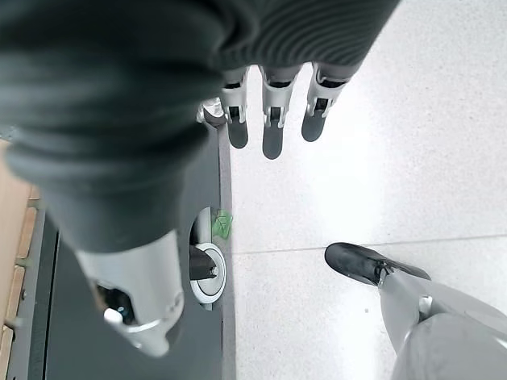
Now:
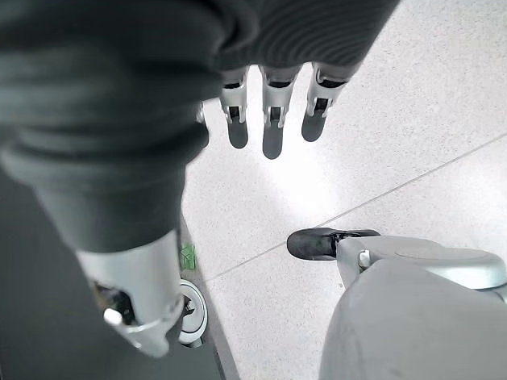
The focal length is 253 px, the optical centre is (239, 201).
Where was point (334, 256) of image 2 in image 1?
[374, 282]
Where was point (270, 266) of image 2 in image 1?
[300, 264]
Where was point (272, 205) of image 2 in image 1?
[325, 207]
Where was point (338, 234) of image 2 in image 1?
[386, 262]
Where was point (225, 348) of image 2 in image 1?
[230, 320]
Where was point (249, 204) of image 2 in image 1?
[301, 198]
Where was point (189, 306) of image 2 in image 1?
[213, 272]
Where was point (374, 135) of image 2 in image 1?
[465, 174]
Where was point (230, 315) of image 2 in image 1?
[246, 293]
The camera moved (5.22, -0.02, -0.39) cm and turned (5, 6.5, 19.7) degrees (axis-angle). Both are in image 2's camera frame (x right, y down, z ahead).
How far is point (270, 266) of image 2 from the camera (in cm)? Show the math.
In image 1: (300, 264)
Lens distortion: small
Corrected for the turn = (300, 264) rotated by (-5, -6.5, -19.7) degrees = (293, 266)
Parallax in x = 293 - 270 = 23 px
Pixels from centre = 293 - 239 = 54 px
Depth = (focal length * move right - pixels from centre * move ahead) / parallax = (253 * 5.22 - 54 * (-0.39)) / 23 = (1320.66 - (-21.06)) / 23 = 1341.72 / 23 = 58.3 cm
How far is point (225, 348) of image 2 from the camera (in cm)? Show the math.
In image 1: (230, 320)
Lens distortion: small
Corrected for the turn = (230, 320) rotated by (-5, -6.5, -19.7) degrees = (247, 349)
Parallax in x = 247 - 225 = 22 px
Pixels from centre = 247 - 239 = 8 px
Depth = (focal length * move right - pixels from centre * move ahead) / parallax = (253 * 5.22 - 8 * (-0.39)) / 22 = (1320.66 - (-3.12)) / 22 = 1323.78 / 22 = 60.2 cm
